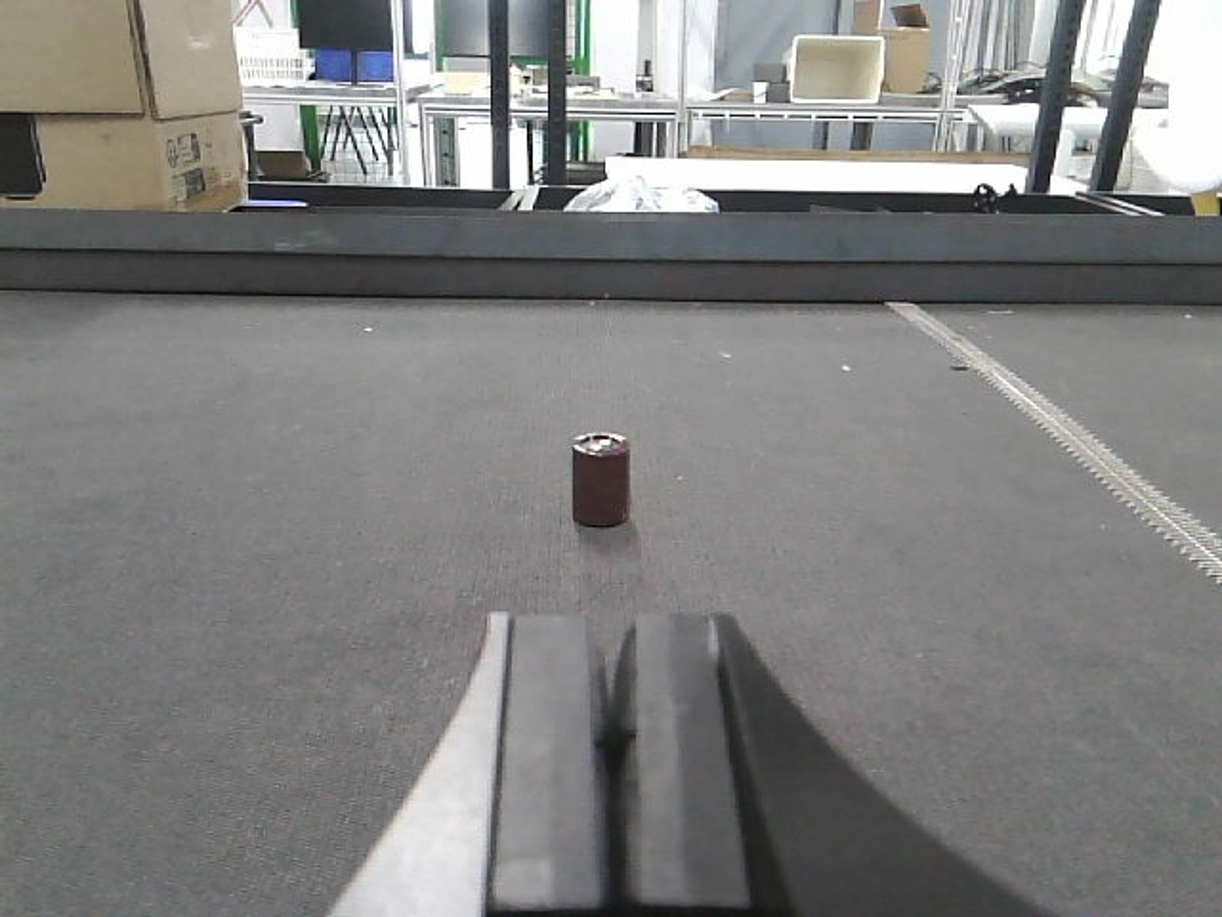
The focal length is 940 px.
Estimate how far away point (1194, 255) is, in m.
0.945
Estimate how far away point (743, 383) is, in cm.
69.4
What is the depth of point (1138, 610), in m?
0.429
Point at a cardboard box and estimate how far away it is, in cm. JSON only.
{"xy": [104, 161], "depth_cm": 86.5}
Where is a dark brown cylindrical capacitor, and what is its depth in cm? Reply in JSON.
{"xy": [600, 453], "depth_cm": 47.4}
